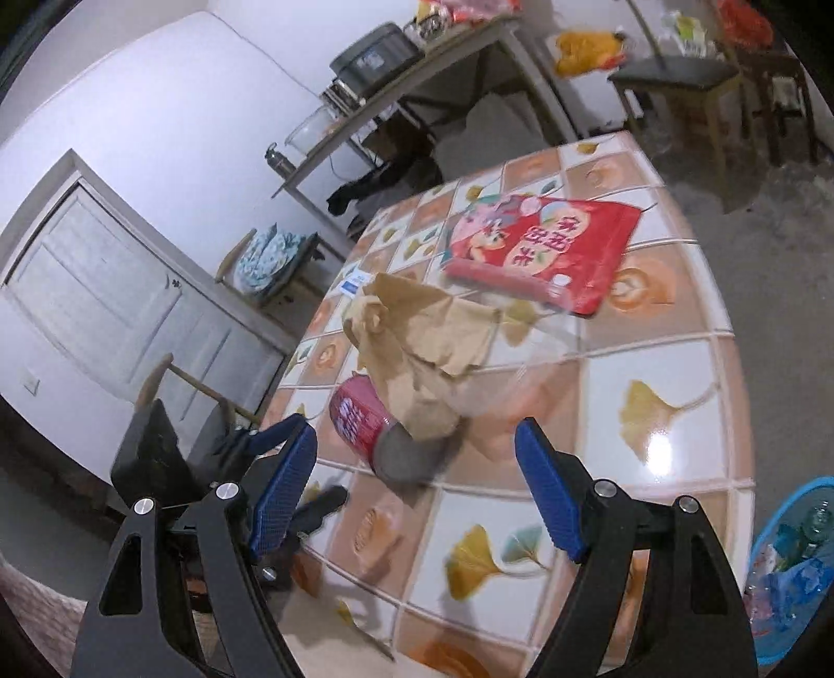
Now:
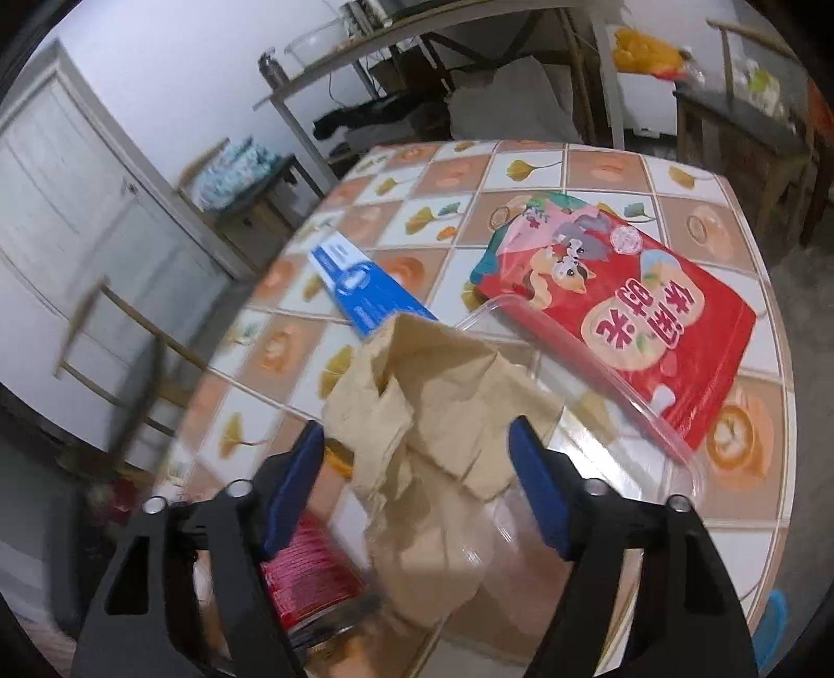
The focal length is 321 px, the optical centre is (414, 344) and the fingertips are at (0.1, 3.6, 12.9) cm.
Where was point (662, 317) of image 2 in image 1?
[555, 238]
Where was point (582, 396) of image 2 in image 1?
[513, 304]
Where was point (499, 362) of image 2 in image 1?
[456, 301]
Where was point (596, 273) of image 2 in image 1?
[510, 232]
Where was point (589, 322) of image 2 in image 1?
[507, 260]
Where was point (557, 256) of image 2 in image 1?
[487, 233]
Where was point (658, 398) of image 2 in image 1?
[556, 282]
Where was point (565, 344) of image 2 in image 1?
[494, 278]
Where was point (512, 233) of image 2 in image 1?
[456, 230]
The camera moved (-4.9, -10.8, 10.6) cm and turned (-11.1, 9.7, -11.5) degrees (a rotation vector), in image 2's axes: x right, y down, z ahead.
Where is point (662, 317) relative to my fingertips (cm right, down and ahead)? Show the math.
In image 1: (555, 238)
Lens distortion: too large to triangulate
Estimated depth: about 15.8 cm
Right of the camera: about 15.8 cm
Down from the camera: about -1.7 cm
Offset = (right, down, depth) - fingertips = (15.8, -1.7, 15.8) - (0.1, 3.6, 12.9) = (15.7, -5.3, 2.9) cm
Would closing now pinch that exact spot? no
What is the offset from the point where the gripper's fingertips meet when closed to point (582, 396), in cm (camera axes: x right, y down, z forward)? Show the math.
In image 1: (513, 304)
Lens distortion: noticeable, but triangulation still works here
Without the rotation = (513, 304) rotated by (11.1, -9.7, 11.5) degrees = (471, 257)
Disparity in y = 257 - 396 = -139 px
Pixels from centre = 257 - 344 = -87 px
Depth = (focal length * move down - pixels from centre * move ahead) / disparity = (321 * (-10.8) - (-87) * 10.6) / (-139) = (-3466.8 - (-922.2)) / (-139) = -2544.6 / (-139) = 18.3 cm
Right of the camera: about 10.8 cm
Down from the camera: about 3.3 cm
Offset = (right, down, depth) - fingertips = (10.8, 3.3, 18.3) - (0.1, 3.6, 12.9) = (10.7, -0.3, 5.4) cm
Would closing now pinch that exact spot? no
